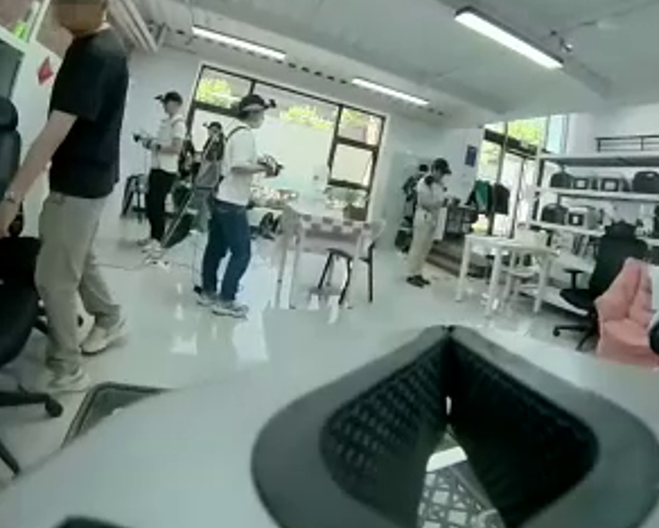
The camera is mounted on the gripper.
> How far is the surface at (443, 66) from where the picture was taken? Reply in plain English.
The depth is 3.73 m.
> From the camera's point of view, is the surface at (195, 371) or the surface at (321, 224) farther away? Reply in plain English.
The surface at (321, 224), it's more distant.
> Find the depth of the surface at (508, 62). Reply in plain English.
Close to 3.02 m.
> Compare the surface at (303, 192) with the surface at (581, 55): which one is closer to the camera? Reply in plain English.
I'd say the surface at (581, 55).
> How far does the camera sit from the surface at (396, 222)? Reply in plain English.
The depth is 5.08 m.
